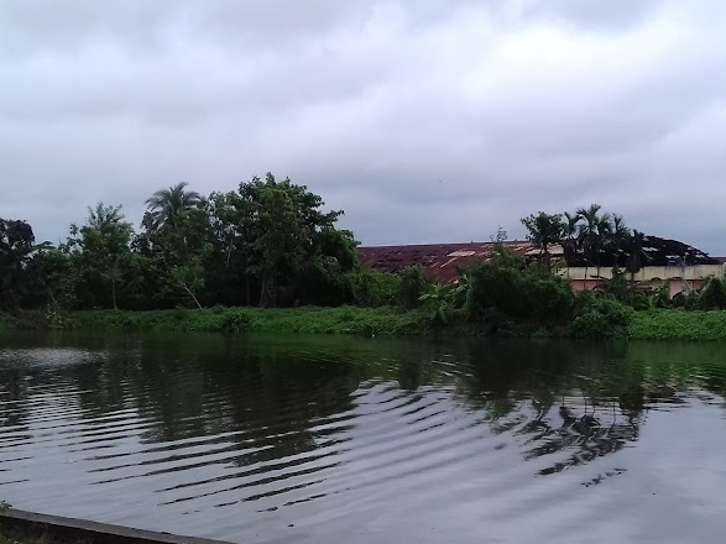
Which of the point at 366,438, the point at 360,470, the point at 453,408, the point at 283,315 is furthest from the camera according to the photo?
the point at 283,315

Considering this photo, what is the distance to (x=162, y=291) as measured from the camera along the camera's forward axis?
50.3m

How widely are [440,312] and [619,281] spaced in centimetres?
866

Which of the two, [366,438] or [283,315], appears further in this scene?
[283,315]

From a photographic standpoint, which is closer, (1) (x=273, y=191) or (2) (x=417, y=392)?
(2) (x=417, y=392)

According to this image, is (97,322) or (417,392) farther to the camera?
(97,322)

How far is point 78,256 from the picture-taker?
51273 millimetres

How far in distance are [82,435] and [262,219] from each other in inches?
1363

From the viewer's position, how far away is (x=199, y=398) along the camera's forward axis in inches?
634

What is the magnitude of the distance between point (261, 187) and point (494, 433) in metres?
36.1

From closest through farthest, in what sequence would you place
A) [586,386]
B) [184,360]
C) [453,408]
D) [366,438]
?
[366,438] → [453,408] → [586,386] → [184,360]

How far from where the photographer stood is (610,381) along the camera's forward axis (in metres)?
19.8

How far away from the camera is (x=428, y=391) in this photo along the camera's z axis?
57.0ft

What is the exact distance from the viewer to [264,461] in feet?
33.1

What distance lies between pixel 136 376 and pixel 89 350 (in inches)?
422

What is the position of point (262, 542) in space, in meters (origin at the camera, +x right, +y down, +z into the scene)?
(-0.76, 2.05, 6.82)

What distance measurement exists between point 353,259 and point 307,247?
2934 mm

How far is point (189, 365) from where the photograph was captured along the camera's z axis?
2388 cm

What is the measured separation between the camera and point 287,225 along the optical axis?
151ft

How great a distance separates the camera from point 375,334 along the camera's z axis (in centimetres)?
4084

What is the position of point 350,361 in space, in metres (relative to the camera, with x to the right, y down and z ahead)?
(-0.33, 2.53, 25.22)

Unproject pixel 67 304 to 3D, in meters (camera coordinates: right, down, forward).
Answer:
(-15.94, 1.82, 50.18)

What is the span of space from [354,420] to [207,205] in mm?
41852
